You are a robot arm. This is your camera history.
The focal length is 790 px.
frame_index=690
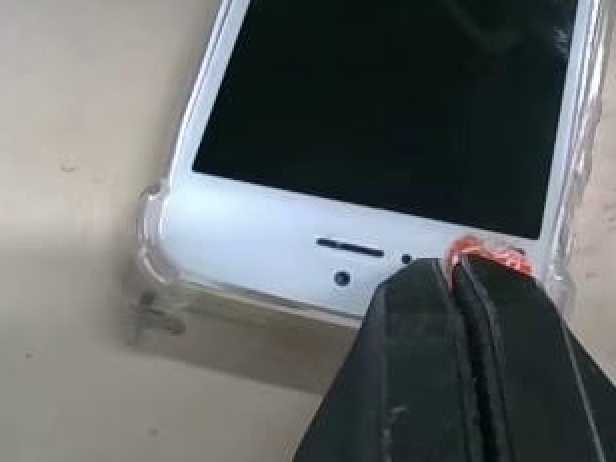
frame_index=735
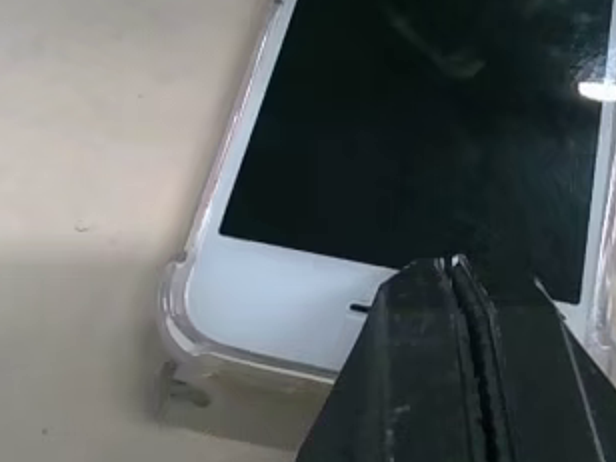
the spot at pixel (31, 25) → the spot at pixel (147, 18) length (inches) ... 0.8
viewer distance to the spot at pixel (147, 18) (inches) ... 5.3
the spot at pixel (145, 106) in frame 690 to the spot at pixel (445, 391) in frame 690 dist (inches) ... 3.0
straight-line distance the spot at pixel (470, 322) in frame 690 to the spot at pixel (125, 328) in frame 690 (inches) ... 2.0
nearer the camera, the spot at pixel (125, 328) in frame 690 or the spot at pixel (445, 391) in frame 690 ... spot at pixel (445, 391) in frame 690
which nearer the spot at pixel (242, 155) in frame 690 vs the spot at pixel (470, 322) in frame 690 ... spot at pixel (470, 322) in frame 690
